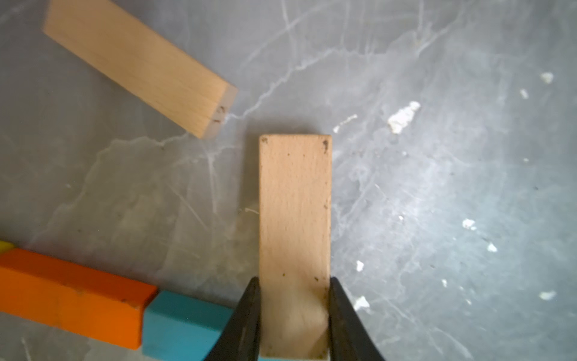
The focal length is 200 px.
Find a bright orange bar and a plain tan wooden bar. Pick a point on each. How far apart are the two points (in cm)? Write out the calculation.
Bright orange bar: pixel (81, 300), depth ≈ 10.7 cm
Plain tan wooden bar: pixel (295, 159), depth ≈ 7.8 cm
Offset across the image ≈ 13.2 cm
Depth offset = 10.7 − 7.8 = 2.9 cm
Straight-line distance = √(offset across the image² + depth offset²) = √(13.2² + 2.9²) = 13.5 cm
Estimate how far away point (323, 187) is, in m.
0.08
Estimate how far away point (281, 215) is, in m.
0.08
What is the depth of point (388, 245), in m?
0.10
